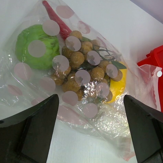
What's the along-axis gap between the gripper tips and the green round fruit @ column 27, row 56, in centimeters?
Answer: 7.6cm
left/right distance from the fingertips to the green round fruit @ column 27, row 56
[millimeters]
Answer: 99mm left
